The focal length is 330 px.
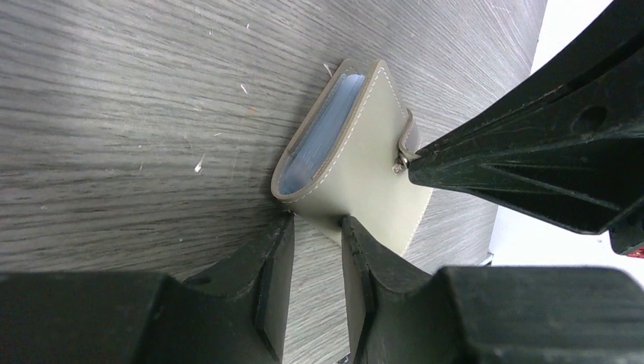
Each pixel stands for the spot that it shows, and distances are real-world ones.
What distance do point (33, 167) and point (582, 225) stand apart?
188mm

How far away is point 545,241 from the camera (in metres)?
0.505

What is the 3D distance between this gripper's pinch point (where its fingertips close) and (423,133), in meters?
0.135

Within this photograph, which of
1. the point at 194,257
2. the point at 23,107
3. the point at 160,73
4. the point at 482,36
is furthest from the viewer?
the point at 482,36

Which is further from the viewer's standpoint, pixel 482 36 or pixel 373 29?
pixel 482 36

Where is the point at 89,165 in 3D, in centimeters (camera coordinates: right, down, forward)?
(-6.3, -0.5, 8.9)

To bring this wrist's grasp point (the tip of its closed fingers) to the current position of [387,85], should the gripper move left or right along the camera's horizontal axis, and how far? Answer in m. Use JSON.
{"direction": "right", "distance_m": 0.031}

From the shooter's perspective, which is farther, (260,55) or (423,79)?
(423,79)

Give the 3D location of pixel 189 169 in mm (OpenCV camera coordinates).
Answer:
(-45, -5, 111)

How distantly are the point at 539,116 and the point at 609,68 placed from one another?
21 millimetres

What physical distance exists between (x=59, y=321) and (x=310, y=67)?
0.131 meters

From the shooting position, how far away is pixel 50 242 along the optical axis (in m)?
0.085

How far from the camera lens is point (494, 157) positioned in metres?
0.125

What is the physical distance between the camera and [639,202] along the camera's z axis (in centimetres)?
10.8

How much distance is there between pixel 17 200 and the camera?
0.079 meters

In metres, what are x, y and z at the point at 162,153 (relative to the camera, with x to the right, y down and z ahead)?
(-0.050, -0.010, 0.103)

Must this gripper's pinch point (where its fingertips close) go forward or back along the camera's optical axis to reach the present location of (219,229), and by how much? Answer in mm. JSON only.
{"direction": "back", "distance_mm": 24}

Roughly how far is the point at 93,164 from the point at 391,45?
0.161 metres

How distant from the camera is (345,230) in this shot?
0.127 m

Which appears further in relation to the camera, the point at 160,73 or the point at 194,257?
the point at 194,257

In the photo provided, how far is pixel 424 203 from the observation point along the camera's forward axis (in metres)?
0.203

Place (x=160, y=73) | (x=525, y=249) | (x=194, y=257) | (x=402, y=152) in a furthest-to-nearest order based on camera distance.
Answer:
(x=525, y=249) → (x=402, y=152) → (x=194, y=257) → (x=160, y=73)

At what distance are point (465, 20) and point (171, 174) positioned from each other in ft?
0.853

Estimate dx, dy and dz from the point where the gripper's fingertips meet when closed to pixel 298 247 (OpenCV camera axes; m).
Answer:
(-0.009, 0.014, 0.013)

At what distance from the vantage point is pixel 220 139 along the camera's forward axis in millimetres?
117

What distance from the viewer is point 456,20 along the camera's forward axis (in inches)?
9.77

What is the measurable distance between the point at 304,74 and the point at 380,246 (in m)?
0.081
